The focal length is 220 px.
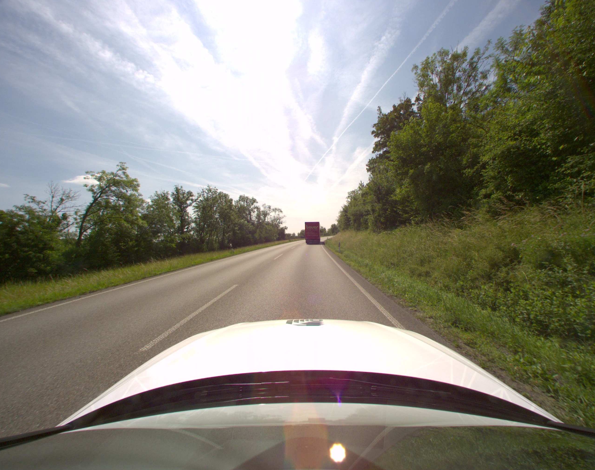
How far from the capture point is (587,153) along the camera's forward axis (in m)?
4.92

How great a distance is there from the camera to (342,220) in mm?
49545

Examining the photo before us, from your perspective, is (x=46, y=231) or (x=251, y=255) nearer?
(x=251, y=255)

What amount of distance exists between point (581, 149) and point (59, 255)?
34.2 m

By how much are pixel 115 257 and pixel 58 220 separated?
6.02 metres

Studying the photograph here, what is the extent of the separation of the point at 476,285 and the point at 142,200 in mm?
30954

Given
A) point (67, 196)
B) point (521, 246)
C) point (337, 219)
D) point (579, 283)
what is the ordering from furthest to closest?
point (337, 219) → point (67, 196) → point (521, 246) → point (579, 283)

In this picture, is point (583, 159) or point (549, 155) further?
point (549, 155)

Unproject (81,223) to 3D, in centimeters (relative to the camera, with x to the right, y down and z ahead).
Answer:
(-2609, -142, 2766)

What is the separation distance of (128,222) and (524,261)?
3129cm

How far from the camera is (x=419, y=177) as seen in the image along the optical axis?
449 inches

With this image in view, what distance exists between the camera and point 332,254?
1797 cm

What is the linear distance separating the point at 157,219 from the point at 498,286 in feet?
121

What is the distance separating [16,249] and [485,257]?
30209 mm

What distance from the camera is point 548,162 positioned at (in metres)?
6.34

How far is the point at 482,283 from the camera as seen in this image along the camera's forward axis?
529 centimetres

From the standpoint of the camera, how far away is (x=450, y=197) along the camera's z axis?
1089 centimetres

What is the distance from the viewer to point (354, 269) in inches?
386

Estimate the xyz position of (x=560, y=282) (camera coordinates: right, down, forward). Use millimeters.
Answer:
(4551, 820, 3803)

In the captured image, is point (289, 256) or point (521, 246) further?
point (289, 256)

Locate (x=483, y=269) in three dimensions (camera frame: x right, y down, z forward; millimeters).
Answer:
(4512, 837, 5361)

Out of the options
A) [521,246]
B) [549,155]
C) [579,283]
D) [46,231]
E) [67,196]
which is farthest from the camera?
[67,196]

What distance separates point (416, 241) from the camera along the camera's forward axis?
10244 mm
